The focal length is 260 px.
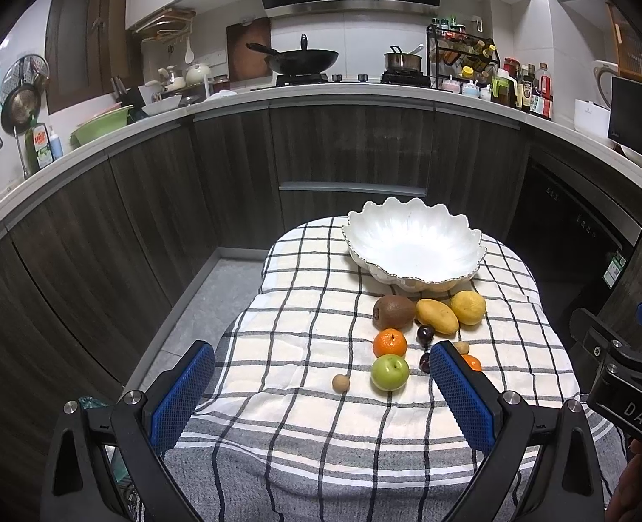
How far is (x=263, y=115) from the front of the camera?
0.858 meters

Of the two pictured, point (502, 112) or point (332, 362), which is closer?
point (332, 362)

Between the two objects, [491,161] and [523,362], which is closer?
[523,362]

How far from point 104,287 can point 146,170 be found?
0.426 m

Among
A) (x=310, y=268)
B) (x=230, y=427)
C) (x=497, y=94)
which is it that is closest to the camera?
(x=230, y=427)

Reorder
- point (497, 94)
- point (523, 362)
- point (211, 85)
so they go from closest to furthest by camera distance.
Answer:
point (523, 362) < point (497, 94) < point (211, 85)

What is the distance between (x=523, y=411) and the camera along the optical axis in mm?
52

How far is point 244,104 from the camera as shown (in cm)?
83.3

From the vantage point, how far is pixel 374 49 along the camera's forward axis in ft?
3.372

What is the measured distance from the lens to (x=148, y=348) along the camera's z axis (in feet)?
2.638

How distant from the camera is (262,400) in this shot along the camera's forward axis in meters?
0.294

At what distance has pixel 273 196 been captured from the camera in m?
1.069

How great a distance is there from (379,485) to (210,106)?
117.2 centimetres

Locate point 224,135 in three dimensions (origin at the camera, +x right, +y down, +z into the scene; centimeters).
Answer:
(-38.8, -50.9, 92.4)

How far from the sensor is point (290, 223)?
44.89 inches

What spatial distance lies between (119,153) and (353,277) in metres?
0.803

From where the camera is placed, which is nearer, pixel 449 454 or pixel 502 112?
pixel 449 454

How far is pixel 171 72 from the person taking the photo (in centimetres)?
106.8

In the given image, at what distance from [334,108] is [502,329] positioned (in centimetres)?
83.5

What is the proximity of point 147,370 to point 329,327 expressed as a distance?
85.5 centimetres

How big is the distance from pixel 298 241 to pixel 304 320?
0.229 meters

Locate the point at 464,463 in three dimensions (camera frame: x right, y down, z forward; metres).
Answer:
(0.170, 0.238, 0.204)

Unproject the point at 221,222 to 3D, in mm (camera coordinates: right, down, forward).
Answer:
(-483, -190, 1199)
